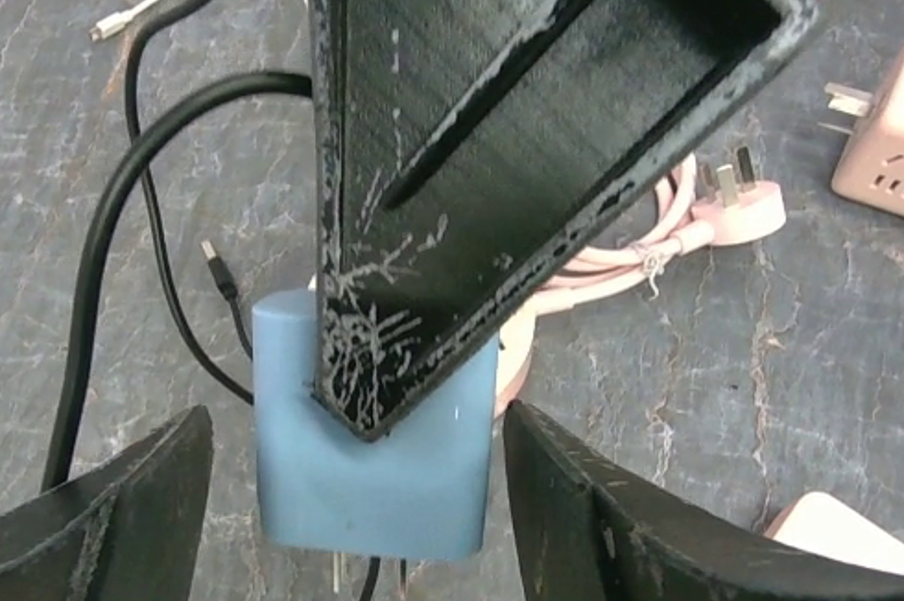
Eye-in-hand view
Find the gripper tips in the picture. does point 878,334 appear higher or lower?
higher

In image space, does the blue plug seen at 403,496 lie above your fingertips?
no

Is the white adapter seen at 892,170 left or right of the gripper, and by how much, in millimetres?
227 millimetres to the right

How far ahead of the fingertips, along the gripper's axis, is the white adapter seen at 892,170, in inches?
about 6.6 inches

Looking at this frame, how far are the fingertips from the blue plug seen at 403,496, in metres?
about 0.031 metres

